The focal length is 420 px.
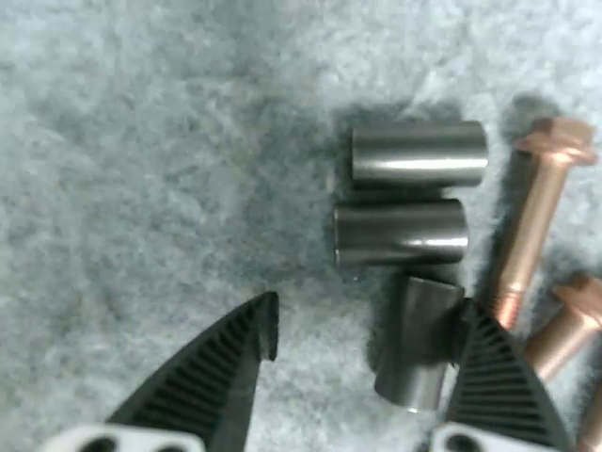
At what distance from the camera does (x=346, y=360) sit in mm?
123

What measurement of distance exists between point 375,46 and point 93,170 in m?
0.09

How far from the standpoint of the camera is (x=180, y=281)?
0.406 ft

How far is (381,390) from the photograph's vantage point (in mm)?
116

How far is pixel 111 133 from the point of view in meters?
0.12

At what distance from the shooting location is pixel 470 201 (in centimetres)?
12.1

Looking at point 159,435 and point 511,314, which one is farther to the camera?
point 511,314

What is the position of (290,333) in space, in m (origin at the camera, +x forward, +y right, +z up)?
(0.123, -0.006, -0.031)

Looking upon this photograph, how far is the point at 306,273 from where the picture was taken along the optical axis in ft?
0.40

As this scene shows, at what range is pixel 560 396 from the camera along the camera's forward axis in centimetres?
12.2

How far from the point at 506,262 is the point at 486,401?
0.146 ft

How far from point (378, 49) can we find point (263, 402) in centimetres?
10.7

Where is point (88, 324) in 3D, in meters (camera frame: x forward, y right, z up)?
(0.124, -0.065, -0.029)

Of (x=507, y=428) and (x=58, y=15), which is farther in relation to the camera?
(x=58, y=15)

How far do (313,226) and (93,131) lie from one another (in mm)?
69

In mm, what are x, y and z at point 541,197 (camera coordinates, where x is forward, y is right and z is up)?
(112, 60, 8)

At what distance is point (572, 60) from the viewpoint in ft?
0.39

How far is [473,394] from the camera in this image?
0.09 meters

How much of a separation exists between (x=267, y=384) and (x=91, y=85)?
0.10 m

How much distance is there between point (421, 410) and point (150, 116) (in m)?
0.11
